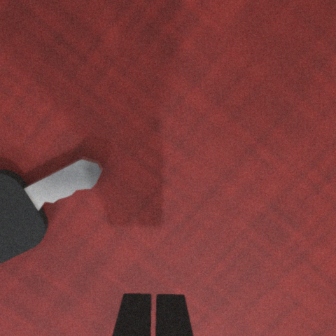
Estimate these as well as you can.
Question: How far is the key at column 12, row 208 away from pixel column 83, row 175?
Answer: 2.1 cm

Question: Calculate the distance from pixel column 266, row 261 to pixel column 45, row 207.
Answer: 6.3 cm

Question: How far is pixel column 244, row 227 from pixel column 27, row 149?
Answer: 6.2 cm

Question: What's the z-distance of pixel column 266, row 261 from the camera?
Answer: 13.6 cm

